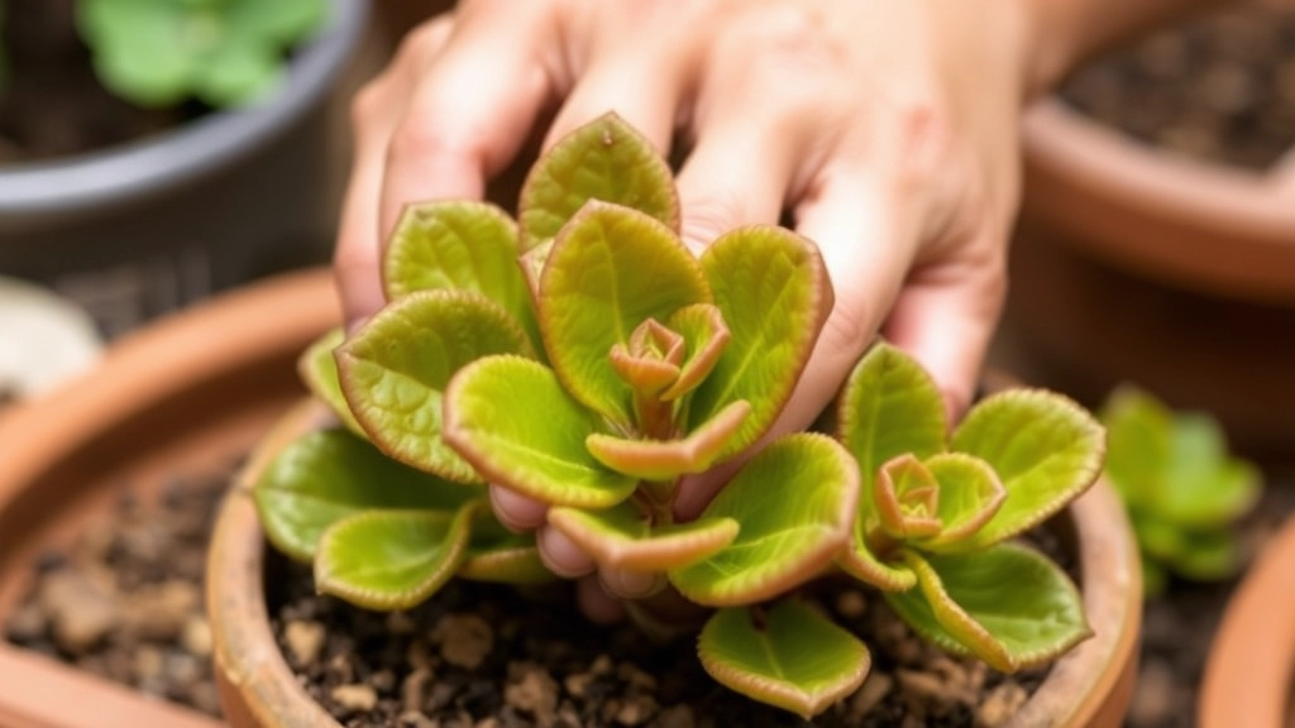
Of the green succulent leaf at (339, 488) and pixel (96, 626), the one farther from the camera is pixel (96, 626).
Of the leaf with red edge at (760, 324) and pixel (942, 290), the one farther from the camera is pixel (942, 290).
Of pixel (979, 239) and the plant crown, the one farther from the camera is pixel (979, 239).
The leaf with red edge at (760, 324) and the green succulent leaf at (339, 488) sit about nine centimetres from each other.
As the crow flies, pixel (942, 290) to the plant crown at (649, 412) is eight centimetres.
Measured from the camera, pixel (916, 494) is thirty-eight centimetres away.
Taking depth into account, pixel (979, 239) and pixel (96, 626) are nineteen centimetres apart.
